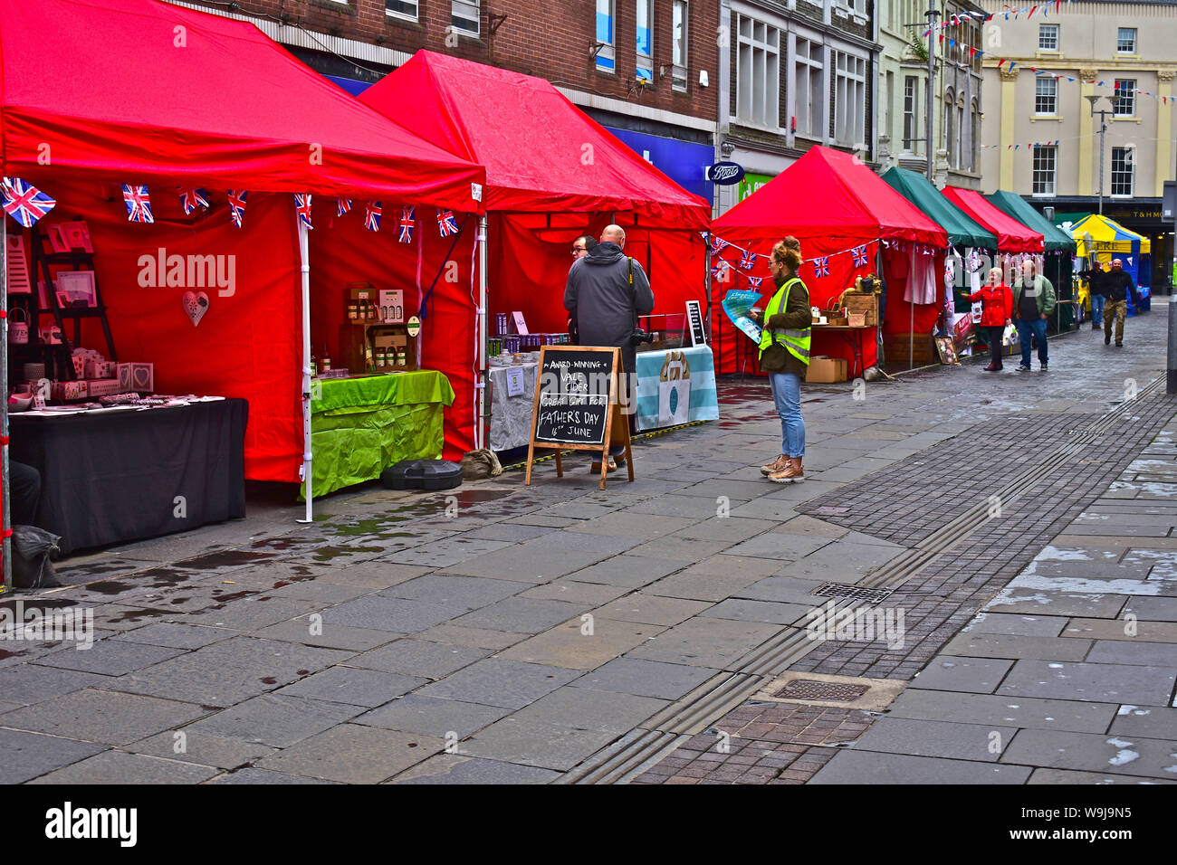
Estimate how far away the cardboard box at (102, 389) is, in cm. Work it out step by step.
Opposite edges: (87, 389), (120, 386)
Real size ~ 23.7 cm
Apparent size = sqrt((120 - 87)**2 + (389 - 386)**2) = 33 px
Focal length ~ 1370 px
Depth = focal length * real size / apparent size = 1370 * 23.7 / 33 = 983.9 cm
